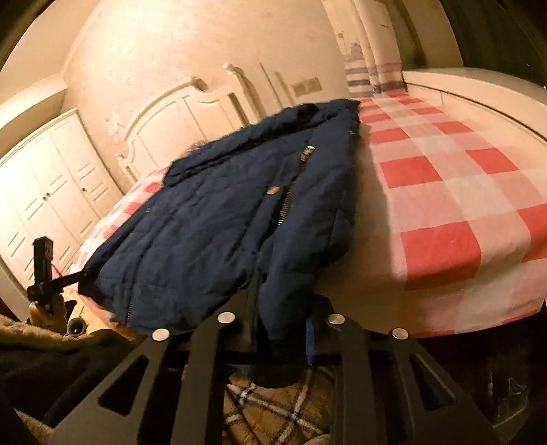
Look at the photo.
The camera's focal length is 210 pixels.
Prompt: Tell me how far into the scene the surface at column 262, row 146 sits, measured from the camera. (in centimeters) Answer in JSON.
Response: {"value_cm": 37.0}

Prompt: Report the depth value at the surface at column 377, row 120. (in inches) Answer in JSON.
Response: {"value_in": 12.9}

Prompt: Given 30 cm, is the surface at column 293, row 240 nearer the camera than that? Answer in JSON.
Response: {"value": true}

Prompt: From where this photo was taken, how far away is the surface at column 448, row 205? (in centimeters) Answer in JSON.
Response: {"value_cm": 13.0}

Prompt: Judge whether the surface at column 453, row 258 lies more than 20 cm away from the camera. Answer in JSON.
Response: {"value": false}

